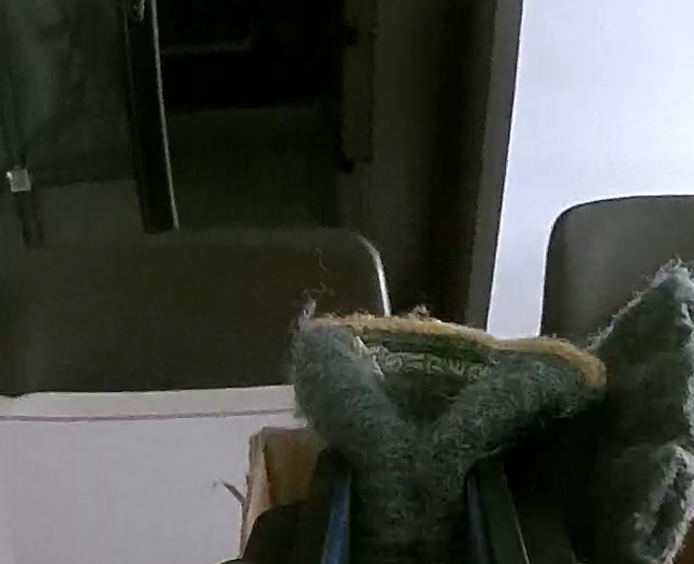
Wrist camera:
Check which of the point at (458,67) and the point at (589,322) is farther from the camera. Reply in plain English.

As for the point at (458,67) and the point at (589,322), the farther away is the point at (458,67).

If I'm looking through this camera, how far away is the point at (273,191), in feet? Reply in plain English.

Measured from the camera, the point at (273,191) is 5.4 ft away.

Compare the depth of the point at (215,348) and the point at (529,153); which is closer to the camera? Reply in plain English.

Of the point at (215,348) and the point at (529,153), the one in front from the camera's view is the point at (215,348).

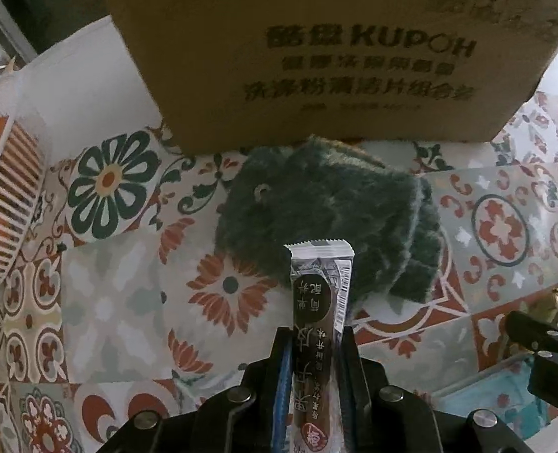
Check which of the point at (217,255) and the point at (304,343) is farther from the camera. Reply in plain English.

As for the point at (217,255) and the point at (304,343), the farther away is the point at (217,255).

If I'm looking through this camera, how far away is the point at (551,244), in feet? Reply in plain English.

Measured from the camera, the point at (551,244) is 0.5 ft away.

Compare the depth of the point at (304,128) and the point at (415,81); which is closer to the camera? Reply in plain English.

Of the point at (304,128) and the point at (415,81), the one in front from the camera's view is the point at (415,81).

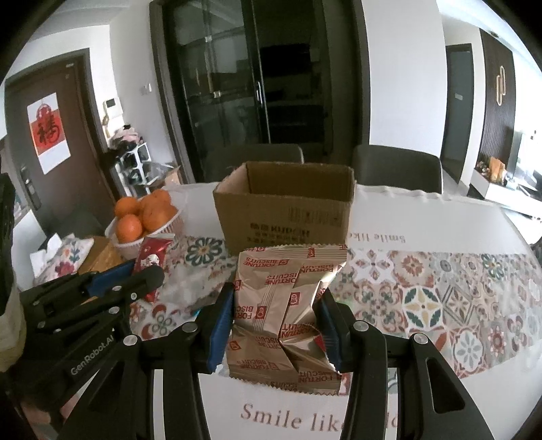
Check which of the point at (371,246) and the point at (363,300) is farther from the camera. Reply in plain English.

As for the point at (371,246) and the point at (363,300), the farther away is the point at (371,246).

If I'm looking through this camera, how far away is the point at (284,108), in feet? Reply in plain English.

Measured from the camera, the point at (284,108) is 4.6 ft away.

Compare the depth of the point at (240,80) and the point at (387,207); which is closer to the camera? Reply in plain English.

Of the point at (240,80) and the point at (387,207), the one in front from the camera's view is the point at (387,207).

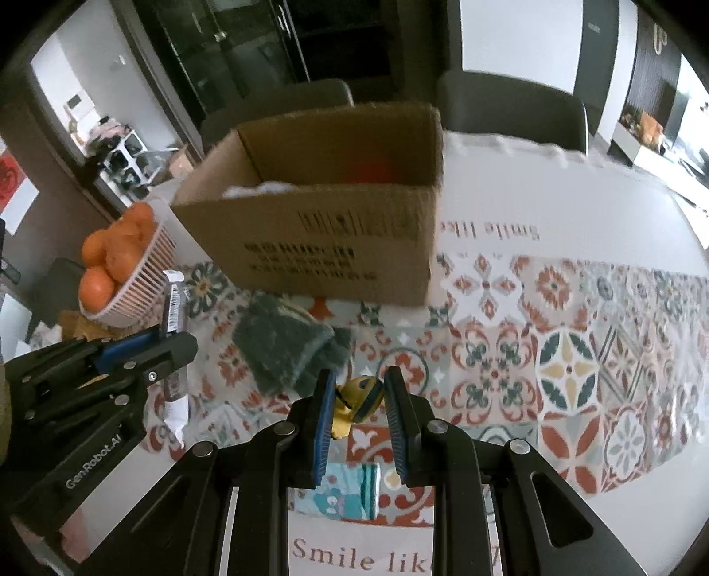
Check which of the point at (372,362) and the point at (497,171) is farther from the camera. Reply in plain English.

As for the point at (372,362) and the point at (497,171), the farther away is the point at (497,171).

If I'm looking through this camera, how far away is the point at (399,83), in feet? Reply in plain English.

Measured from the camera, the point at (399,83) is 3.7 ft away.

